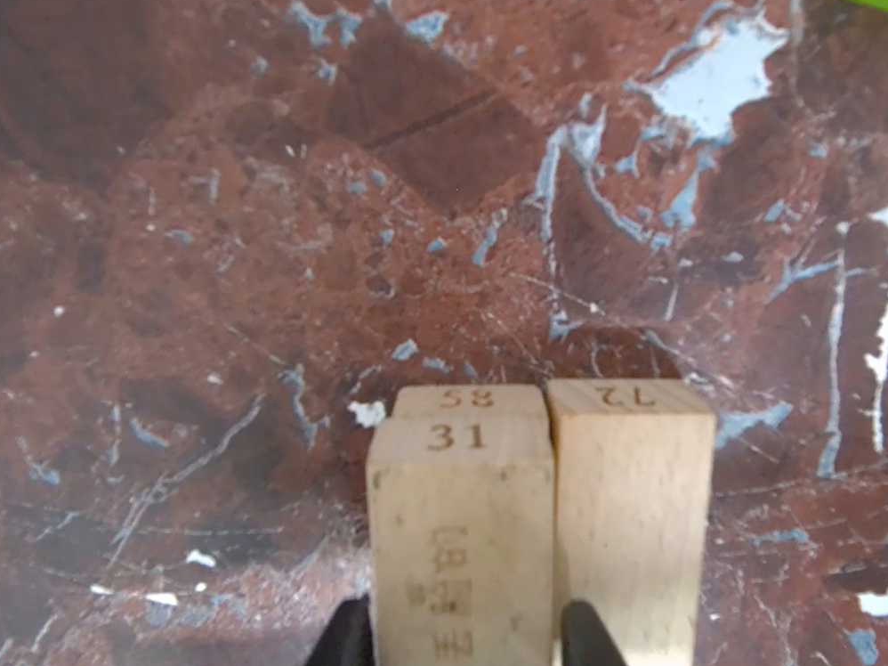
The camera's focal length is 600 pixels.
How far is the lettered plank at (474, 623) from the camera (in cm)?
8.2
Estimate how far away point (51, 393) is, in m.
0.11
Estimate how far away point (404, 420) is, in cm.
9.0
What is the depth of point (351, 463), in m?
0.11
